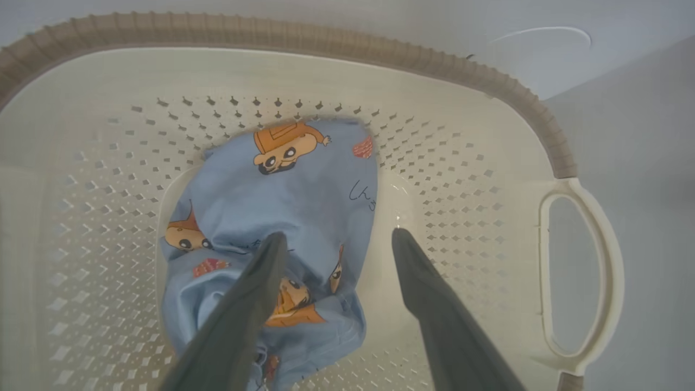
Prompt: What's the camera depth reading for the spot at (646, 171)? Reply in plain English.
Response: The camera sees the spot at (646, 171) at a depth of 35.3 centimeters.

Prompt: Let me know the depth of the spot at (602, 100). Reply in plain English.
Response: From where the picture was taken, the spot at (602, 100) is about 34.8 centimeters away.

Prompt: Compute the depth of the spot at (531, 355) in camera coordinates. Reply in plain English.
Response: The distance from the camera to the spot at (531, 355) is 17.5 centimeters.

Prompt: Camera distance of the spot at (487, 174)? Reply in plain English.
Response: Relative to the camera, the spot at (487, 174) sits at a depth of 19.7 centimeters.

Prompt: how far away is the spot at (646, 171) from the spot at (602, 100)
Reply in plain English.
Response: The distance of the spot at (602, 100) from the spot at (646, 171) is about 12.0 centimeters.

